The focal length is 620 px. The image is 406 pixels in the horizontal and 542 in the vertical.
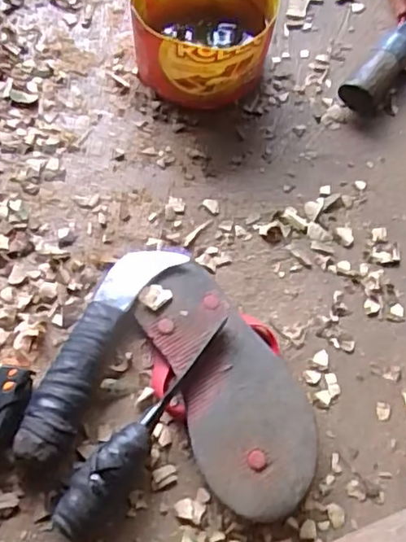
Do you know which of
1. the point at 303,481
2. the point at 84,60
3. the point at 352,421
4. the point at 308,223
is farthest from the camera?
the point at 84,60

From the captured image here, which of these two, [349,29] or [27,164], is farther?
[349,29]

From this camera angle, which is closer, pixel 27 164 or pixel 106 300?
pixel 106 300

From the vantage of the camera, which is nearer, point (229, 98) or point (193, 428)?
point (193, 428)

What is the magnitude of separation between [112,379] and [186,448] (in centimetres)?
8.2

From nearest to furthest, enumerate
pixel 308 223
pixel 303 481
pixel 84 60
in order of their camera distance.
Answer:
pixel 303 481
pixel 308 223
pixel 84 60

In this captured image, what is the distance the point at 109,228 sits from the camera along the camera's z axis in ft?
1.96

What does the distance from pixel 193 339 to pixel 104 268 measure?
11.1cm

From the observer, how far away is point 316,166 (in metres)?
0.63

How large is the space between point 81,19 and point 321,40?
28.9 cm

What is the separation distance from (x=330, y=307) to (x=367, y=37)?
0.33m

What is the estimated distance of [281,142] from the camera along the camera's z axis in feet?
2.11

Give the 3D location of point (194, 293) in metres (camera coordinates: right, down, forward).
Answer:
(-0.008, 0.019, 0.556)

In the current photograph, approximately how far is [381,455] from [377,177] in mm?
267

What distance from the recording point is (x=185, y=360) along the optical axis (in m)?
0.53

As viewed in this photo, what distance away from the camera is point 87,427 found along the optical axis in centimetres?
51.6

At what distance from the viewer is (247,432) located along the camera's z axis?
19.44 inches

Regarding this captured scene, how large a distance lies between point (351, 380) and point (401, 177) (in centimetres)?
21.7

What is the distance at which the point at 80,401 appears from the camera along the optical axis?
494mm

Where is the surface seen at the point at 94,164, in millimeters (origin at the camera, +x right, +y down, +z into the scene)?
(-113, -110, 631)

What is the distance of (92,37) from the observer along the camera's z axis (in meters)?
0.71

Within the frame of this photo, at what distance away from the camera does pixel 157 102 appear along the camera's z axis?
2.175 feet

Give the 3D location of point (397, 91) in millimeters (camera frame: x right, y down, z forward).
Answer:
(211, -195, 664)
